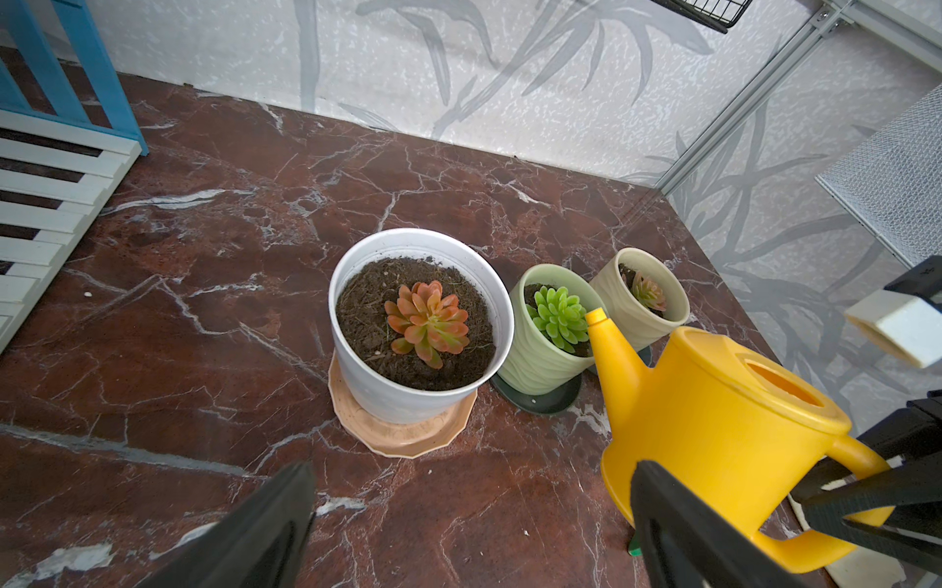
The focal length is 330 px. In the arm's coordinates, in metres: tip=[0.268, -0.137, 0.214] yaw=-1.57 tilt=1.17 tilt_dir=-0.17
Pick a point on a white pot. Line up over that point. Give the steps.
White pot: at (400, 405)
Going straight down, the gripper lands at: (367, 533)
Gap right in the image ≈ -0.003 m
Gap up in the image ≈ 0.057 m
Image right, in the arm's axes = (cos(yaw), sin(yaw)) = (cos(-1.57), sin(-1.57)) = (0.001, -1.000)
Image up, in the arm's axes = (-sin(yaw), cos(yaw)) = (1.000, 0.001)
Move = gap right × image right + gap up × image up = -0.003 × (0.001, -1.000) + 0.057 × (1.000, 0.001) = (0.057, 0.003) m
Target = tip + move = (0.268, -0.137) + (0.057, 0.003) = (0.325, -0.134) m
Length of the move = √(0.057² + 0.003²) = 0.057 m
Lined up before moving (within 0.02 m)? 0.057 ≥ 0.02, so no
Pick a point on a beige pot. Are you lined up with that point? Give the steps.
Beige pot: at (642, 327)
Going straight down, the gripper lands at: (367, 533)
Gap right in the image ≈ 0.255 m
Gap up in the image ≈ 0.176 m
Image right, in the arm's axes = (cos(yaw), sin(yaw)) = (cos(-1.57), sin(-1.57)) = (0.001, -1.000)
Image up, in the arm's axes = (-sin(yaw), cos(yaw)) = (1.000, 0.001)
Move = gap right × image right + gap up × image up = 0.255 × (0.001, -1.000) + 0.176 × (1.000, 0.001) = (0.176, -0.255) m
Target = tip + move = (0.268, -0.137) + (0.176, -0.255) = (0.444, -0.392) m
Length of the move = √(0.176² + (-0.255)²) = 0.310 m
Lined up (within 0.02 m)? 0.310 ≥ 0.02, so no
